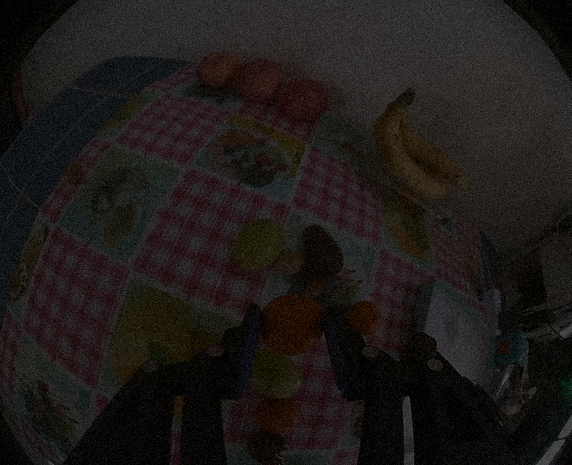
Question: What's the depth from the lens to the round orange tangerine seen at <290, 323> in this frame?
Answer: About 0.107 m.

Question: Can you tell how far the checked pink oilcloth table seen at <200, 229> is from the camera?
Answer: About 0.201 m.

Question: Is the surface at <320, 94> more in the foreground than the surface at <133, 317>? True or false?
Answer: False.

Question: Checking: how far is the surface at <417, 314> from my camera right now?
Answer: About 0.244 m.

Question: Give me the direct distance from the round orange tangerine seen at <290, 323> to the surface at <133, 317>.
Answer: About 0.147 m.

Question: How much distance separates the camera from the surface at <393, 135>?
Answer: About 0.239 m.

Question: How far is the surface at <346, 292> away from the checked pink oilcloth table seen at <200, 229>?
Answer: About 0.167 m.

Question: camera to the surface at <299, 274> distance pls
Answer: About 0.222 m.

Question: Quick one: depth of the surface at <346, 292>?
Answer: About 0.235 m.

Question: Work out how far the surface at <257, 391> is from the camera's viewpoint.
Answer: About 0.145 m.

